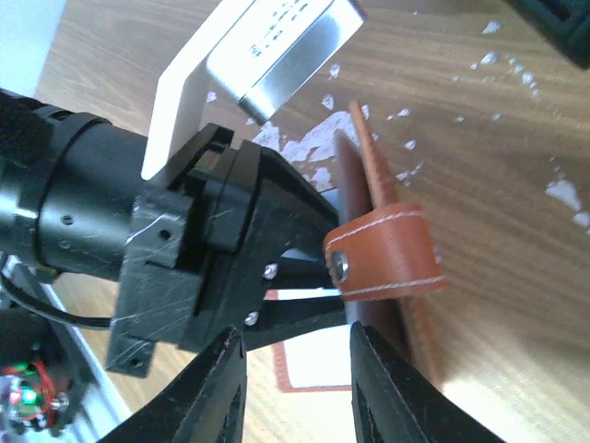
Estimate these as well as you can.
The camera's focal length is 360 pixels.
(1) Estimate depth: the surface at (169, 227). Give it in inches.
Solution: Around 3.5 in.
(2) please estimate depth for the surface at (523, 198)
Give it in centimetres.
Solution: The surface at (523, 198) sits about 15.0 cm away.
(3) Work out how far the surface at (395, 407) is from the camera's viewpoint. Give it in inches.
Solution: Depth: 2.4 in.
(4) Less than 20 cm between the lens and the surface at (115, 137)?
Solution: yep
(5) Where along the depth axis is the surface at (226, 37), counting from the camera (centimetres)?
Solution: Close to 9.4 cm.
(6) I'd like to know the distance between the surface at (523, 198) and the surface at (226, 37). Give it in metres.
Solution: Roughly 0.132 m.
